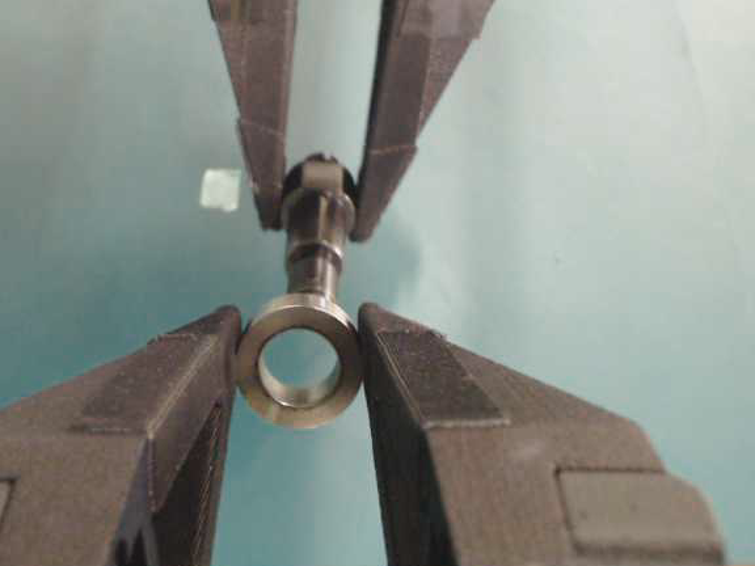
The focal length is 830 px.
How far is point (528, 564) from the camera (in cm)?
6.6
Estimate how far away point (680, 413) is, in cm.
23.4
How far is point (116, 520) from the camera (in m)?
0.071
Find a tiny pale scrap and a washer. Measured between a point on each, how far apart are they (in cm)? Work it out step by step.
Tiny pale scrap: at (222, 188), depth ≈ 24.2 cm
Washer: at (299, 410), depth ≈ 15.9 cm
Difference in the image plane ≈ 5.8 cm
Depth difference = 24.2 - 15.9 = 8.3 cm
Total distance = √(difference in the image plane² + depth difference²) = √(5.8² + 8.3²) = 10.1 cm
